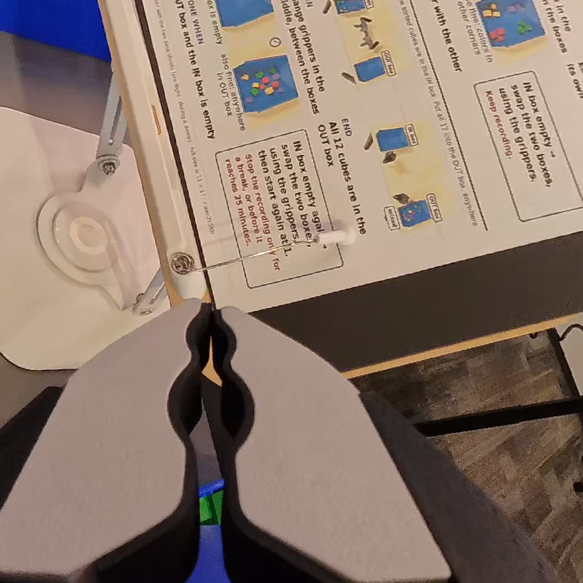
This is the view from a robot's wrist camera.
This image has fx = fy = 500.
Question: Which is nearest the camera out of the point at (269, 568) and the instruction sheet near (453, 11)?
Answer: The point at (269, 568)

Question: Less than 5.1 cm between the lens and the point at (157, 482)? Reply YES or NO.
Answer: NO

Question: From the camera's point of view, is the point at (66, 57) more than 60 cm away? Reply YES or NO.
Answer: NO

Question: Are the camera and the point at (534, 522) separated by more than 400 cm? Reply YES or NO.
Answer: NO

Question: What's the camera depth reading for the point at (417, 39) in centimetres? No need to be exact.
Answer: 32 cm

Question: Guess how far the point at (118, 514) is from the lens. Use centimetres. No need to be exact.
Answer: 7 cm

Question: What's the distance from my viewpoint to the point at (96, 110) in centimetres? No need to be exact.
Answer: 49 cm

